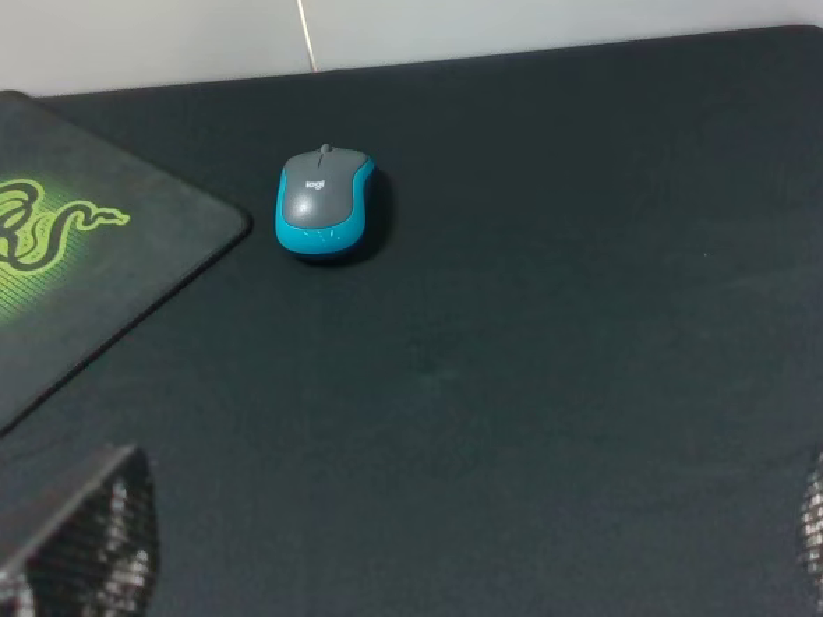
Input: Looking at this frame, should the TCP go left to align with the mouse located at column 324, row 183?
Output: yes
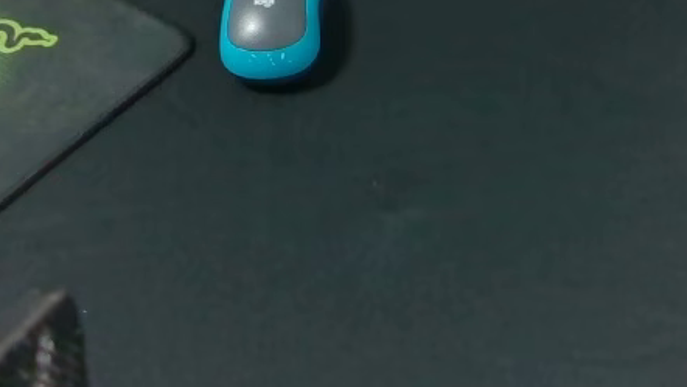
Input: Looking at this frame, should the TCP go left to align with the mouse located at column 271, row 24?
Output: yes
